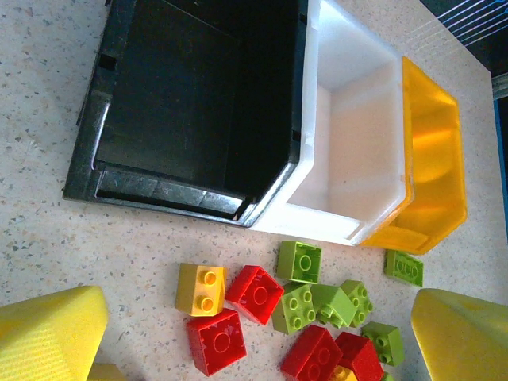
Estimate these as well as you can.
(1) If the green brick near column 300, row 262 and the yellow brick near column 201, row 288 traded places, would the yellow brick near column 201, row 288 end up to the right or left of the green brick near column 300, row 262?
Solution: Right.
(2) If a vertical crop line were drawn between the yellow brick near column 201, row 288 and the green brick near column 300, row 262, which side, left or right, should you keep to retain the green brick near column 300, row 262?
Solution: Right.
